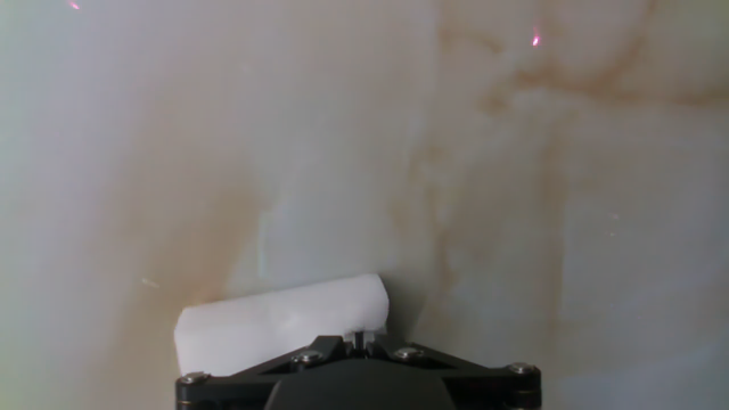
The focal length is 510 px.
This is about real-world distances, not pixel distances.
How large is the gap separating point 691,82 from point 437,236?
0.514 ft

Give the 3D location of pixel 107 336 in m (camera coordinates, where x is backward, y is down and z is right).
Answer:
(-0.265, 0.070, -0.133)

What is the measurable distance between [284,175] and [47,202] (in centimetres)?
11.6

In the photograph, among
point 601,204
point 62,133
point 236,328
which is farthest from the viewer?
point 601,204

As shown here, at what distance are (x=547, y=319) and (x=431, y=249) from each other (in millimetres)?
76

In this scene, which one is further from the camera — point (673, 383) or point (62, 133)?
point (673, 383)

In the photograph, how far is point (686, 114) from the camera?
10.81 inches

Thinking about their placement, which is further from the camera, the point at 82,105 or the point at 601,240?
the point at 601,240

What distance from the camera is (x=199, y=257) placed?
0.264 meters

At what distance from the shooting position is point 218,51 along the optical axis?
0.252 meters

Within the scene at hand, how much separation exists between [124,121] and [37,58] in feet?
0.161

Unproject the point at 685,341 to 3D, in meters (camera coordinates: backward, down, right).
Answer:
(-0.292, 0.079, 0.179)

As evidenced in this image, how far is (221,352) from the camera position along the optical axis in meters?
0.225

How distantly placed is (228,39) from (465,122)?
0.125m

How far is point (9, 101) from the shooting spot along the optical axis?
0.812 feet

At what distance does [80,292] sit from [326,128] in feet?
0.489

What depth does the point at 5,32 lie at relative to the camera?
244 mm

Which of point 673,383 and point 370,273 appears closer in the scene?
point 370,273

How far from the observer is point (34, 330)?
261 millimetres

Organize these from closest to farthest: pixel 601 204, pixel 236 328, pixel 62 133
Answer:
pixel 236 328, pixel 62 133, pixel 601 204

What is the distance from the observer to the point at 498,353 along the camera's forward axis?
28.4 centimetres

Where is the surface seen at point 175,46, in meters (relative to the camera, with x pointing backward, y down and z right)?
(-0.250, -0.075, -0.093)

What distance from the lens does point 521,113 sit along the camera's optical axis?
0.878 feet
